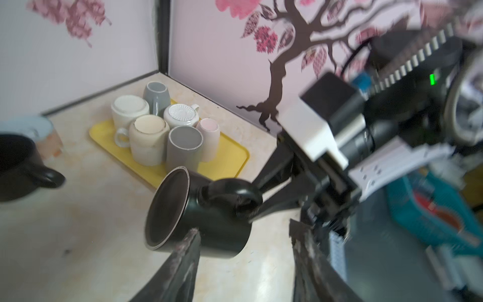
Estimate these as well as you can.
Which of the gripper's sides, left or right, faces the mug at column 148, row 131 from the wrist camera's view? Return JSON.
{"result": "left"}
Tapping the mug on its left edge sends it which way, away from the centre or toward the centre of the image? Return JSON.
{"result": "toward the centre"}
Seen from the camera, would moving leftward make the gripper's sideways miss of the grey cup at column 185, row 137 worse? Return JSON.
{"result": "no"}
